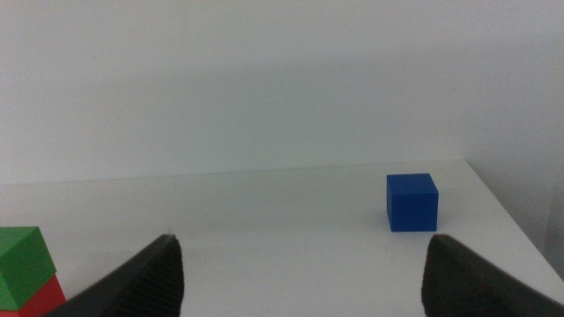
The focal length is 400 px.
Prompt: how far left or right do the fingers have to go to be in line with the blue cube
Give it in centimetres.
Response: right: 14

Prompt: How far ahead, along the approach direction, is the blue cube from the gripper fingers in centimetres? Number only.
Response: 30

